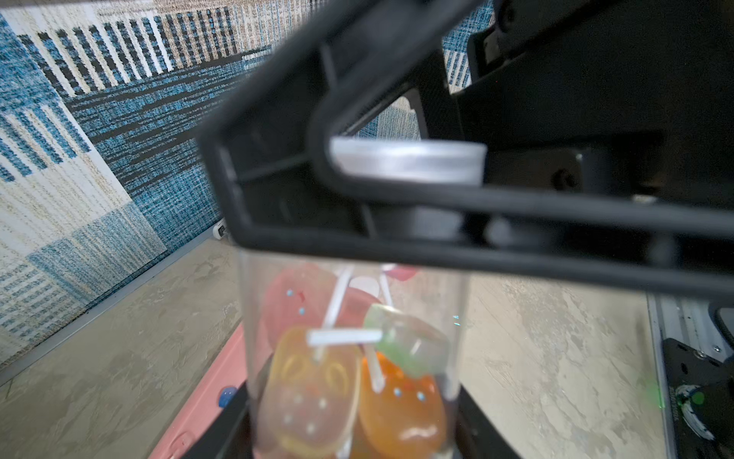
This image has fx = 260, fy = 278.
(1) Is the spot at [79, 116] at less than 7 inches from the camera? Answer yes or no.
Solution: no
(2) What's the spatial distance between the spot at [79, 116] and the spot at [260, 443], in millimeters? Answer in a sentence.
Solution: Measured in 3D, the distance from the spot at [79, 116] to the spot at [260, 443] is 442 millimeters.
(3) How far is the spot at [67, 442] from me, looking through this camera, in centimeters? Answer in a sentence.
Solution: The spot at [67, 442] appears at a camera distance of 28.6 centimeters.
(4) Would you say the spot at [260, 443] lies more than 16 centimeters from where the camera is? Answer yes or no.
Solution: no
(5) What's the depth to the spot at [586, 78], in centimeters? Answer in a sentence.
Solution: The spot at [586, 78] is at a depth of 6.3 centimeters.
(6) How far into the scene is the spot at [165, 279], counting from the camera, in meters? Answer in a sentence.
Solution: The spot at [165, 279] lies at roughly 0.426 meters from the camera.
